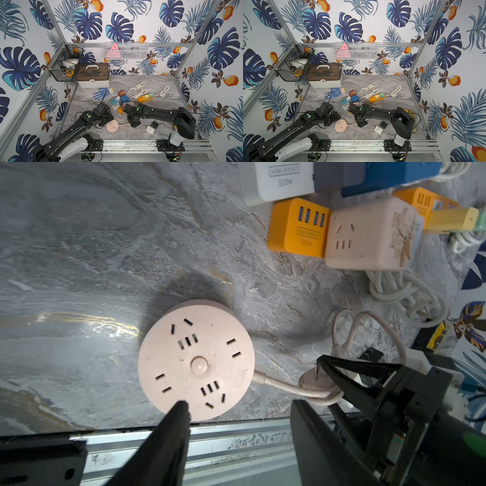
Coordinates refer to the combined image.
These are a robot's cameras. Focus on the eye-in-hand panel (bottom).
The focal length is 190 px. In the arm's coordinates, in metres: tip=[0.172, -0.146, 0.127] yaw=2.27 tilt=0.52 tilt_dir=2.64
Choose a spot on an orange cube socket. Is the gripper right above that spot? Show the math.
Orange cube socket: pixel (298, 225)
Going straight down, the gripper lands at: (197, 343)
Error right in the picture ≈ 0.110 m
Error up in the picture ≈ 0.092 m
Picture right, in the arm's axes = (cos(yaw), sin(yaw)) = (cos(2.27), sin(2.27)) = (-0.644, 0.765)
Picture up, in the arm's axes = (-sin(yaw), cos(yaw)) = (-0.765, -0.644)
Move = error right * picture right + error up * picture up = 0.110 * (-0.644, 0.765) + 0.092 * (-0.765, -0.644) = (-0.141, 0.025) m
New position = tip + move = (0.172, -0.146) + (-0.141, 0.025) = (0.031, -0.121) m
Distance to move = sqrt((-0.141)^2 + 0.025^2) = 0.143 m
Lined up (within 0.02 m)? 0.143 >= 0.02, so no
